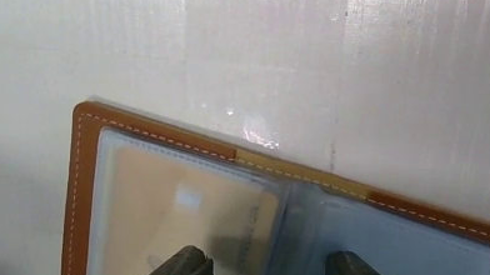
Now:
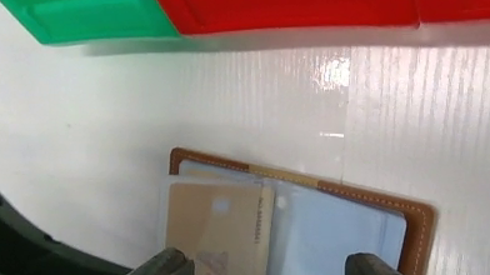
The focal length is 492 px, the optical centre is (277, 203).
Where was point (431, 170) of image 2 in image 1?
[487, 131]
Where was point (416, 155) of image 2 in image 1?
[464, 107]
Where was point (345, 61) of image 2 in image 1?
out of view
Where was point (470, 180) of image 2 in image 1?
out of view
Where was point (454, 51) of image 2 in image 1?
out of view
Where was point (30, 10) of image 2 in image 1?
out of view
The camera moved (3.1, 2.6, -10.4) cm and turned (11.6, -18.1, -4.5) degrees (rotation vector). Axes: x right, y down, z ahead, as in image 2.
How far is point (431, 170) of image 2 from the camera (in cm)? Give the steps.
Same point in image 1: (487, 131)
Lens distortion: small
With the camera's turn undone = (487, 131) rotated by (-11.6, 18.1, 4.5) degrees = (708, 254)
Shift in x = 708 - 431 = 277 px
Pixels from centre = 708 - 277 = 431 px
Depth = (focal length · move right - pixels from centre · move ahead) / shift = (492 · 3.1 - 431 · (-10.4)) / 277 = (1525.2 - (-4482.4)) / 277 = 6007.6 / 277 = 21.7 cm
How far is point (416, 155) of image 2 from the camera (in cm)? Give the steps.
Same point in image 1: (464, 107)
Lens distortion: small
With the camera's turn undone = (464, 107) rotated by (-11.6, 18.1, 4.5) degrees = (673, 224)
Shift in x = 673 - 416 = 257 px
Pixels from centre = 673 - 277 = 396 px
Depth = (focal length · move right - pixels from centre · move ahead) / shift = (492 · 3.1 - 396 · (-10.4)) / 257 = (1525.2 - (-4118.4)) / 257 = 5643.6 / 257 = 22.0 cm
